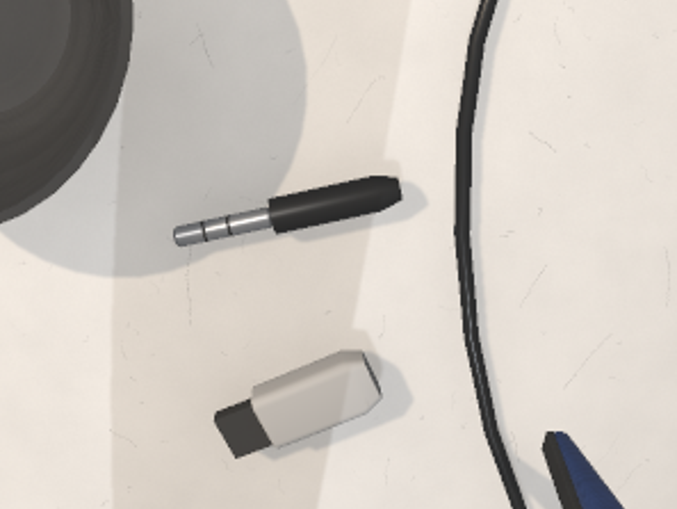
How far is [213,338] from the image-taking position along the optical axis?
255 mm

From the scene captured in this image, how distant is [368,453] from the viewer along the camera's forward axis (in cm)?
27.0

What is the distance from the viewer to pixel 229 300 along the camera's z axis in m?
0.25

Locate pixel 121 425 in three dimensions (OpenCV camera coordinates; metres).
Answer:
(-0.073, 0.059, 0.264)

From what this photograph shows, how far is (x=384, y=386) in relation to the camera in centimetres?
26.2

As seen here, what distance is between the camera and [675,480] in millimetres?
280

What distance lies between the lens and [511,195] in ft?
0.80

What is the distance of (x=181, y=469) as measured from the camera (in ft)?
0.89

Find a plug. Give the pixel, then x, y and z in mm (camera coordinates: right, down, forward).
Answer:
(299, 211), at (-11, -12, 232)

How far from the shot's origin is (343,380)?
0.25 metres
